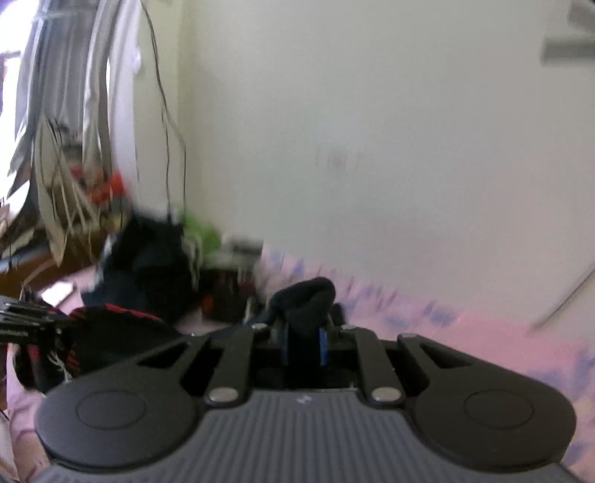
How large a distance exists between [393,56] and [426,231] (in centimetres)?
26.0

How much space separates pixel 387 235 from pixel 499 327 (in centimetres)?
22.2

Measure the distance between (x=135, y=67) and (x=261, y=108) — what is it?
19.91 inches

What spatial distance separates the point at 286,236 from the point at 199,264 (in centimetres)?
21.4

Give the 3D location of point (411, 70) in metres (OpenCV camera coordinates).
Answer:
(0.147, -0.245, 0.304)

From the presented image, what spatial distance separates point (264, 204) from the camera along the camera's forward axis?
1.930 feet

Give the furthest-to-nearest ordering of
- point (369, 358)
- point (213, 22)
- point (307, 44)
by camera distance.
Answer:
1. point (213, 22)
2. point (307, 44)
3. point (369, 358)

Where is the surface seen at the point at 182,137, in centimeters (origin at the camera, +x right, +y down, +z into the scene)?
(-38.7, -35.1, 76.5)

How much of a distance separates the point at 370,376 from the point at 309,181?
0.448m

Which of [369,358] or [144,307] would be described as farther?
[144,307]

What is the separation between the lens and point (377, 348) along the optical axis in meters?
0.079

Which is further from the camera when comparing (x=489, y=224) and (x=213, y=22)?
(x=213, y=22)

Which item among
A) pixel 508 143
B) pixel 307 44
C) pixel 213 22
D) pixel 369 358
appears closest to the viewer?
pixel 369 358

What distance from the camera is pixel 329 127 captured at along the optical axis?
424mm

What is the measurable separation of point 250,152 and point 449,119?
41.7cm

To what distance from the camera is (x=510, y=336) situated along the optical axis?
0.295 metres

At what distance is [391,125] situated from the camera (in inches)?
13.87

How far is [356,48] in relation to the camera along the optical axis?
346 mm

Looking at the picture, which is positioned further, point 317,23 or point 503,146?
point 317,23

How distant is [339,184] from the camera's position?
0.440m

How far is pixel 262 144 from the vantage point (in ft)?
1.779

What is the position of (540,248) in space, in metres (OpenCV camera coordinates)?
(0.292, 0.001, 0.250)

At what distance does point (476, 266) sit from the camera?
321 mm
